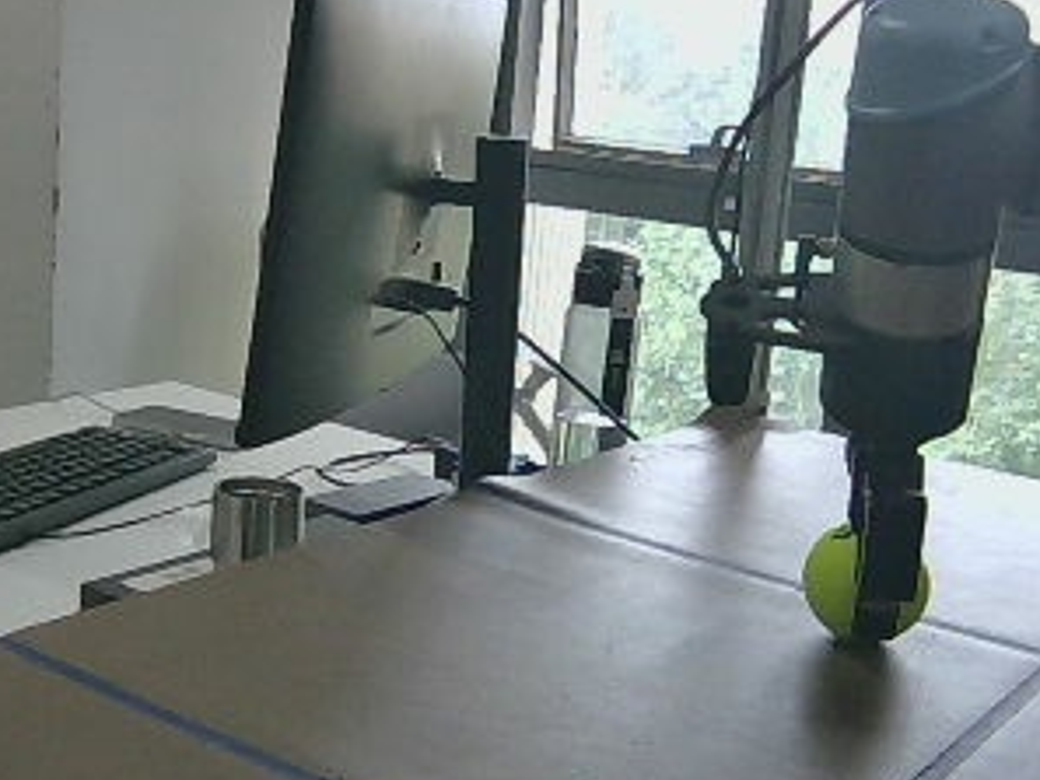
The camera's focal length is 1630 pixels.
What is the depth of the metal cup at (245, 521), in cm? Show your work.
Actual size ~ 5.6 cm
Edges: (211, 521), (302, 521)
Size in the image = 302 - 211 = 91 px
Depth = focal length * actual size / size in the image = 1630 * 5.6 / 91 = 100.3 cm
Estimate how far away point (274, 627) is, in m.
0.843
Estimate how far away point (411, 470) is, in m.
1.541
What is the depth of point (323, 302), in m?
1.116
